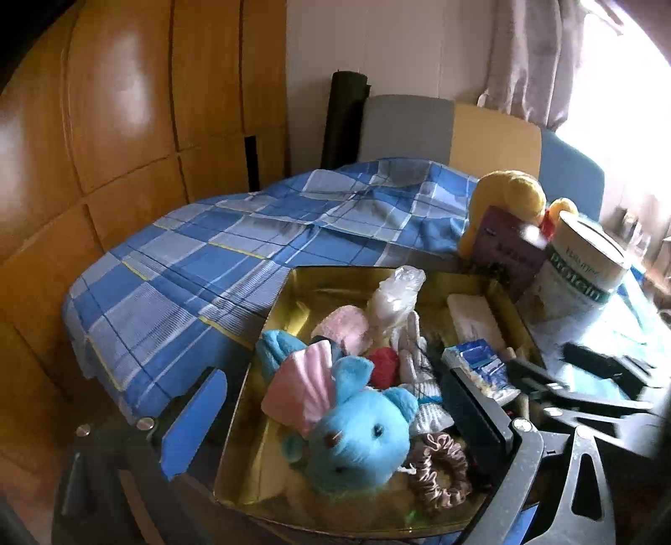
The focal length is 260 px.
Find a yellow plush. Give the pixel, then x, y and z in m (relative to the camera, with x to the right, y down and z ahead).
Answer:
(506, 197), at (0.232, -0.127, 0.271)

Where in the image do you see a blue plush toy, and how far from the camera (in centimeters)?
(360,435), 12.7 centimeters

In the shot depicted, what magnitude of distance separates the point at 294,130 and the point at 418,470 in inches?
59.25

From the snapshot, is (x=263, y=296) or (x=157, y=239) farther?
(x=157, y=239)

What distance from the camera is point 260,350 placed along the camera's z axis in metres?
0.205

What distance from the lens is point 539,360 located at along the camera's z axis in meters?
0.185

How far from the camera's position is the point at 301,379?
16.1 cm

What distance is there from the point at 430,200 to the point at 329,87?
0.964 meters

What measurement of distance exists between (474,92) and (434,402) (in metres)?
1.264

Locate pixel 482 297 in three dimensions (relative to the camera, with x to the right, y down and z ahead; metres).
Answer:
(0.197, 0.006, 0.301)

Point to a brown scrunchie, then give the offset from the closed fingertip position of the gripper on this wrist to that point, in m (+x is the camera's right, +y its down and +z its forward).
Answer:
(440, 468), offset (0.090, 0.113, 0.035)

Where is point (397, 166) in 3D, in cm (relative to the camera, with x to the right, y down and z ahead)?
(20.1, -39.2, 71.5)

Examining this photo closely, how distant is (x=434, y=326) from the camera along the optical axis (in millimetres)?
292

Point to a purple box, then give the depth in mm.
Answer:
[506, 252], 279 mm

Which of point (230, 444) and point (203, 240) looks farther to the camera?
point (203, 240)

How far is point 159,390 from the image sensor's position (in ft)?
0.721

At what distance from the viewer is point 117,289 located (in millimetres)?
358

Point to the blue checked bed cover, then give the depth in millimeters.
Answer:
(210, 259), 424 millimeters

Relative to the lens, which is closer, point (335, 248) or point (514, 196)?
point (514, 196)

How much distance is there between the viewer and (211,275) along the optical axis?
15.12 inches

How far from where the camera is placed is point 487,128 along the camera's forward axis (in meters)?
0.692

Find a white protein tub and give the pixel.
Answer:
(583,272)

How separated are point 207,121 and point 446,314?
3.291ft
